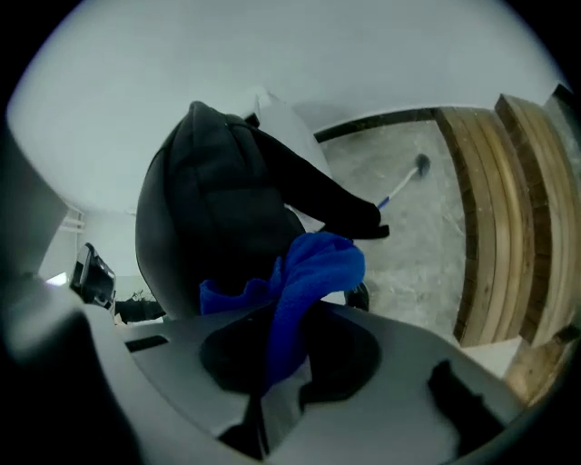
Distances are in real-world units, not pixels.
The distance of the spot at pixel (387, 144) from the spot at pixel (395, 188) is about 26.5 cm.
The spot at pixel (387, 144) appears at a camera distance of 59.2 cm.
The spot at pixel (395, 188) lies at roughly 57.4 cm from the camera.
